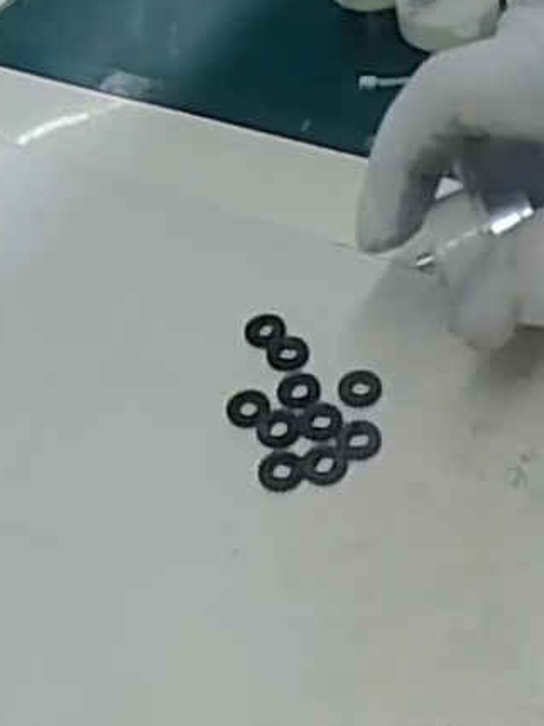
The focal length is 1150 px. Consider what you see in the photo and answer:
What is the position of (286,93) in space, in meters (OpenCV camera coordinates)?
(0.004, -0.086, 0.363)

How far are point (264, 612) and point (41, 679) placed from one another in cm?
4.7

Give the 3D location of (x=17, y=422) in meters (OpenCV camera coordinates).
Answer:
(-0.063, 0.014, 0.299)

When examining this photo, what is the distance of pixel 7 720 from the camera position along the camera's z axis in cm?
24.6

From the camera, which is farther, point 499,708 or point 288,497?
point 288,497

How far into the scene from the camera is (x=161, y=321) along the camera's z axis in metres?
0.31

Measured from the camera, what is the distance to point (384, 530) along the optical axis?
0.853 ft

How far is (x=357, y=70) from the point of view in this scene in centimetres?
35.6

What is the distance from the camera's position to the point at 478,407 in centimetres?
27.5

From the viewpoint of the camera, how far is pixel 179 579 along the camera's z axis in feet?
0.85

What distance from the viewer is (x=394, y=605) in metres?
0.25

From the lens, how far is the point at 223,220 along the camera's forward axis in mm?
333

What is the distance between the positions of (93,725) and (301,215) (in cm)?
14.9

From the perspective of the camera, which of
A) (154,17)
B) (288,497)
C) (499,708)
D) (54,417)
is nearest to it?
(499,708)

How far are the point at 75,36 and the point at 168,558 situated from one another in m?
0.21

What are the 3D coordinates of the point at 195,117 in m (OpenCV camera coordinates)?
(-0.024, -0.078, 0.362)

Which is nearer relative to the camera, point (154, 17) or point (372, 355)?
point (372, 355)

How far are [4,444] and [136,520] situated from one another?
0.146ft

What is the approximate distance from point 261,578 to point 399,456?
4.3cm

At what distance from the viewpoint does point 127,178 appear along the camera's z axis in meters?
0.35

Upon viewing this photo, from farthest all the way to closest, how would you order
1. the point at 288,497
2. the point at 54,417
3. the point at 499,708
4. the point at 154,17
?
the point at 154,17 > the point at 54,417 > the point at 288,497 > the point at 499,708

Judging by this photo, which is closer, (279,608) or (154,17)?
(279,608)
